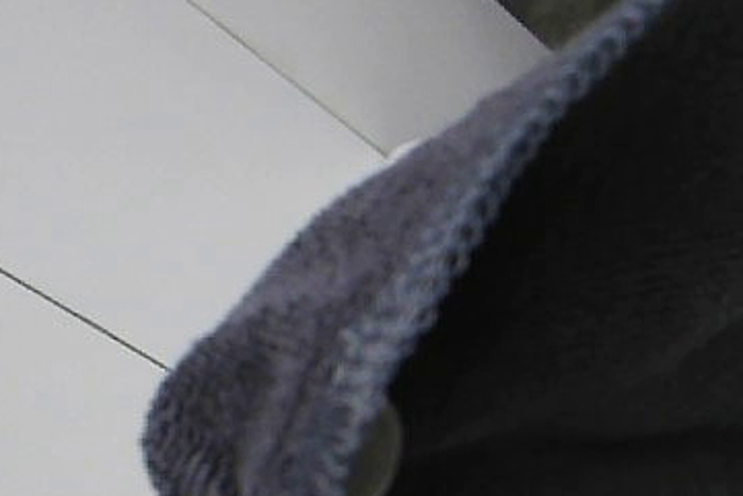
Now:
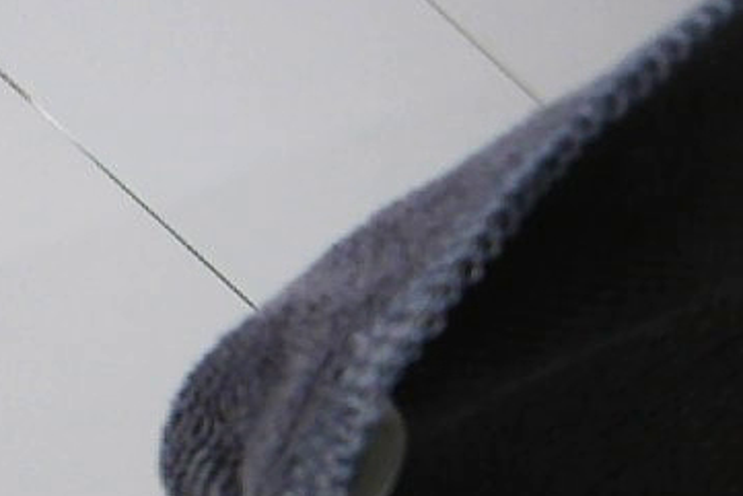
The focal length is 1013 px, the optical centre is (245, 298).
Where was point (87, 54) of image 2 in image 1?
out of view
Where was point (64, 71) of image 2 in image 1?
out of view
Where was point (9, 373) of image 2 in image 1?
out of view
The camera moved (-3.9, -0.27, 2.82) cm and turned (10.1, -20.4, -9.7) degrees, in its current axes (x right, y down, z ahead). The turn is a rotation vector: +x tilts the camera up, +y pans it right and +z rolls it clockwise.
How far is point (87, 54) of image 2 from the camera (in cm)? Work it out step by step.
Same point in image 1: out of view, so can't triangulate
Depth ≈ 105.0 cm
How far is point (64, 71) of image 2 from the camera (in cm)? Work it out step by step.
Same point in image 1: out of view, so can't triangulate
Depth ≈ 104.2 cm
